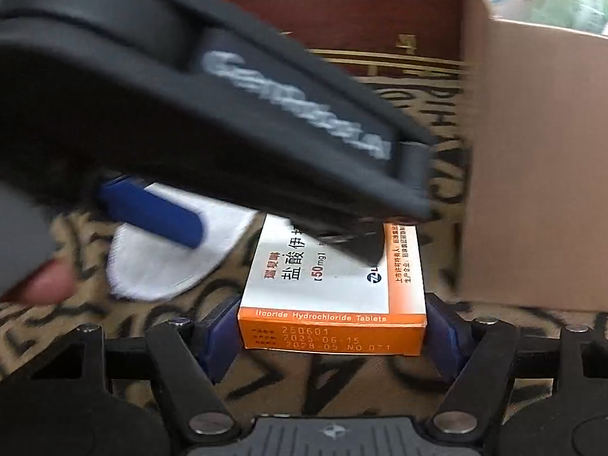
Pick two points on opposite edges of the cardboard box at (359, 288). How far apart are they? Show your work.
Real size: about 5.3 cm
Opposite edges: (247, 281), (423, 293)
Apparent size = sqrt((423 - 247)^2 + (293 - 281)^2) = 176 px
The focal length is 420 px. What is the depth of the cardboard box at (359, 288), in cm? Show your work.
Depth = focal length * real size / apparent size = 420 * 5.3 / 176 = 12.6 cm
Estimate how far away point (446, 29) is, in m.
0.34
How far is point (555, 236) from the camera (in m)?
0.13
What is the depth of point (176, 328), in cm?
8.9
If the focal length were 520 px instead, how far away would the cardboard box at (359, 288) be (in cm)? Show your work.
Depth = focal length * real size / apparent size = 520 * 5.3 / 176 = 15.7 cm
